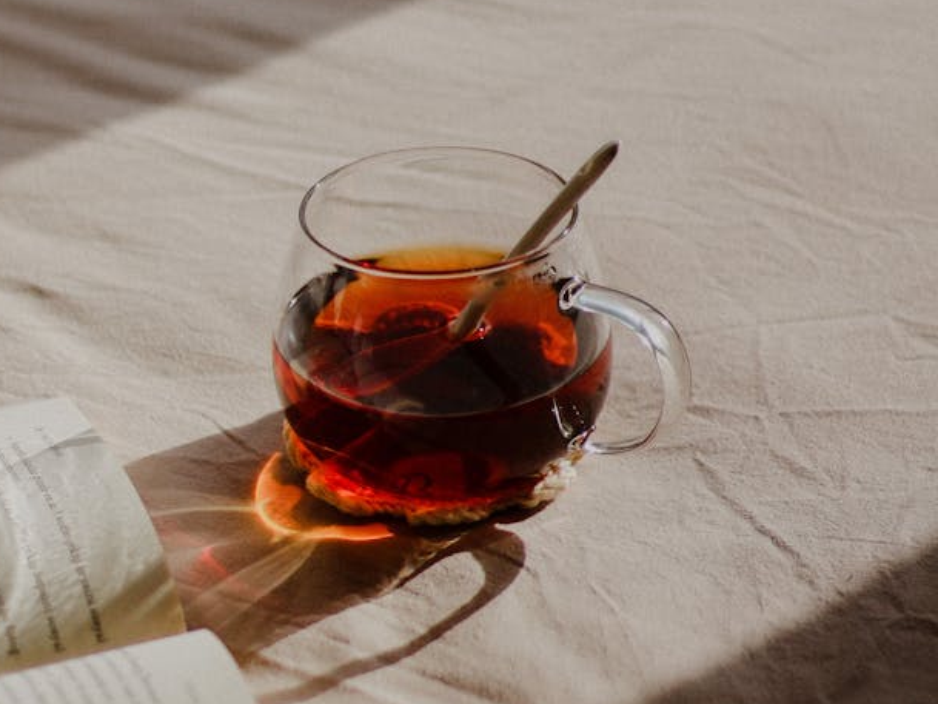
For this image, determine the depth of the metal spoon at <533, 238>. (in inches)
~30.9 in
Determine the additional camera distance of the spot at pixel <726, 113> over the spot at pixel <749, 430>. (in inches)
~6.9 in
Measure the mug handle at <649, 338> to the metal spoon at <533, 238>, straight line. (in inches)
~1.7 in
Guess how far the glass mug at <408, 352> is from the lens. (in inches)
~30.7 in
Can you measure the spot at pixel <703, 578> to the glass mug at <408, 352>, in inches?
~4.4 in
